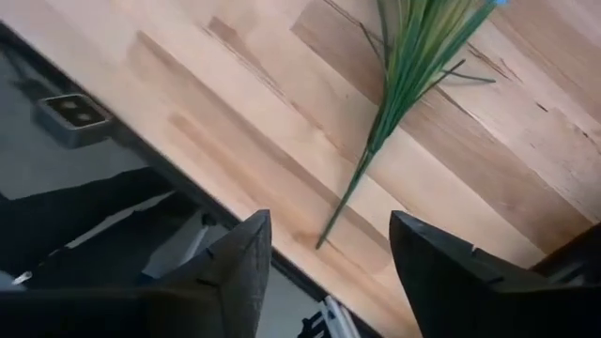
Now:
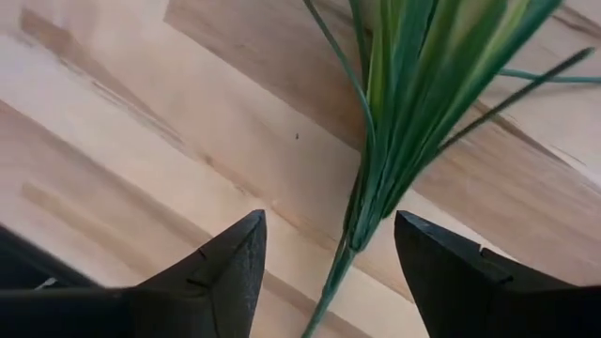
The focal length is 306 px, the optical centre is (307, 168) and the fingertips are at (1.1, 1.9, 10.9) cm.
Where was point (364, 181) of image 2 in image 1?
[380, 117]
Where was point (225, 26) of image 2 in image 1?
[321, 36]
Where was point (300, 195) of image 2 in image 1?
[344, 129]
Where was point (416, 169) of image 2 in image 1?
[403, 112]
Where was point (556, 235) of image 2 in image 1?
[471, 158]
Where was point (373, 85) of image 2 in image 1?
[390, 70]
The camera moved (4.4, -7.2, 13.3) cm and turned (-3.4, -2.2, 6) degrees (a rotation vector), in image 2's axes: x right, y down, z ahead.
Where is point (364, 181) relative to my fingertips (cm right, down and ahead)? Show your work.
Match in image 1: (380, 117)
Lens distortion: small
Without the rotation = (380, 117) rotated by (3.4, 2.2, -6) degrees = (387, 89)
Disparity in y = 89 - 181 = -92 px
Pixels from centre = 89 - 168 = -79 px
Depth = (focal length * move down - pixels from centre * move ahead) / disparity = (306 * (-7.2) - (-79) * 13.3) / (-92) = (-2203.2 - (-1050.7)) / (-92) = -1152.5 / (-92) = 12.5 cm
Right of the camera = (x - centre x) * depth / focal length = (364 - 307) * 12.5 / 306 = 2.3 cm
Down from the camera = (y - centre y) * depth / focal length = (181 - 168) * 12.5 / 306 = 0.5 cm
Offset = (right, down, depth) - fingertips = (2.3, 0.5, 12.5) - (1.1, 1.9, 10.9) = (1.2, -1.4, 1.6) cm
If I closed now, would that point be between the fingertips? no
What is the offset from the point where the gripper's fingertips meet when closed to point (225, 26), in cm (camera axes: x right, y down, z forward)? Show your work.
Match in image 1: (321, 36)
Lens distortion: small
Without the rotation = (321, 36) rotated by (3.4, 2.2, -6) degrees = (318, 12)
Disparity in x = 318 - 225 = 93 px
Pixels from centre = 318 - 307 = 11 px
Depth = (focal length * move right - pixels from centre * move ahead) / disparity = (306 * 4.4 - 11 * 13.3) / 93 = (1346.4 - 146.3) / 93 = 1200.1 / 93 = 12.9 cm
Right of the camera = (x - centre x) * depth / focal length = (225 - 307) * 12.9 / 306 = -3.5 cm
Down from the camera = (y - centre y) * depth / focal length = (26 - 168) * 12.9 / 306 = -6.0 cm
Offset = (right, down, depth) - fingertips = (-3.5, -6.0, 12.9) - (1.1, 1.9, 10.9) = (-4.6, -7.9, 2.0) cm
If I closed now, would that point be between the fingertips? no
